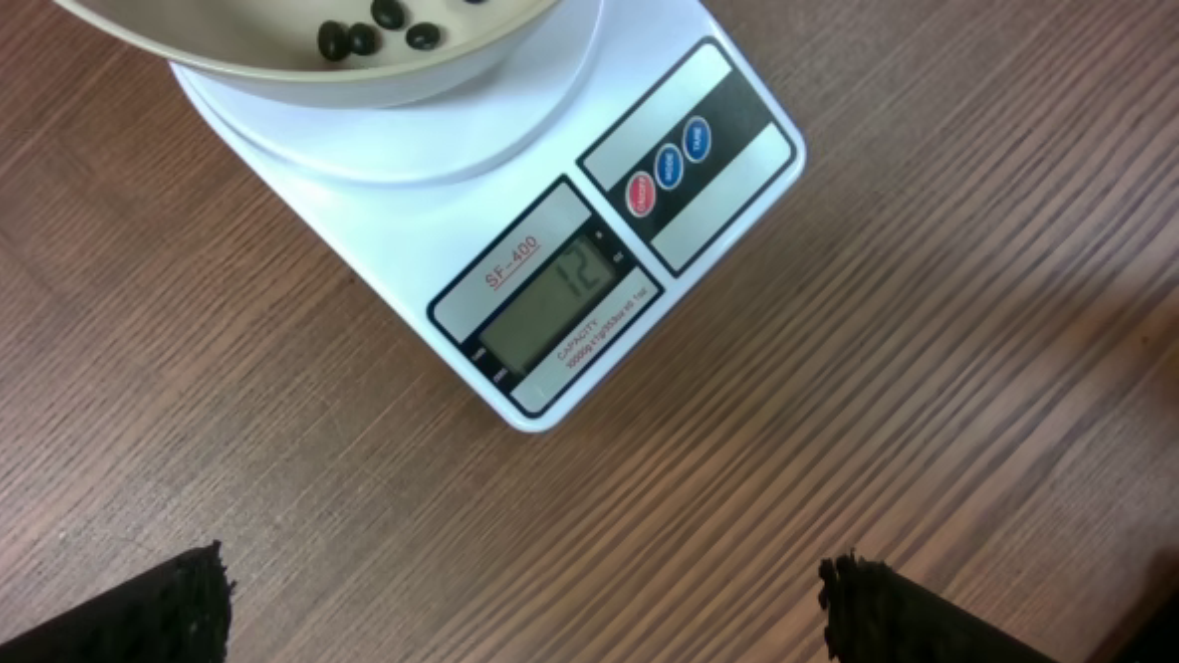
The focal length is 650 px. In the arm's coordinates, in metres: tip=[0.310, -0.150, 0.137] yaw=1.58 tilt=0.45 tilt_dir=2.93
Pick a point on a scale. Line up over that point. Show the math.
Scale: at (530, 202)
Spot straight below the gripper: (498, 441)
Offset right in the image ≈ 0.009 m
Offset up in the image ≈ 0.085 m
Image right, in the arm's axes = (cos(yaw), sin(yaw)) = (cos(1.58), sin(1.58)) = (-0.009, 1.000)
Image up, in the arm's axes = (-sin(yaw), cos(yaw)) = (-1.000, -0.009)
Move = offset right × image right + offset up × image up = 0.009 × (-0.009, 1.000) + 0.085 × (-1.000, -0.009) = (-0.085, 0.008) m
Goal = tip + move = (0.310, -0.150) + (-0.085, 0.008) = (0.225, -0.142) m
Distance to move = √((-0.085)² + 0.008²) = 0.085 m
Already lined up (within 0.02 m)? 0.085 ≥ 0.02, so no
